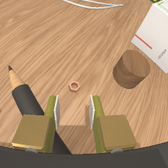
Which is the more distant of the spot at pixel x=38, y=50 and the cylinder @ x=131, y=69?
A: the spot at pixel x=38, y=50 B: the cylinder @ x=131, y=69
A
what depth is the spot at pixel x=110, y=26 at
A: 4 inches B: 7 inches
B
From where this photo was taken, how far away is the nut @ x=75, y=84?
A: 5 inches B: 3 inches C: 9 inches
A
Say the depth of the spot at pixel x=122, y=90.
A: 2 inches B: 4 inches C: 5 inches D: 3 inches
C
depth from camera for the spot at pixel x=60, y=4
A: 8 inches B: 14 inches C: 4 inches
A
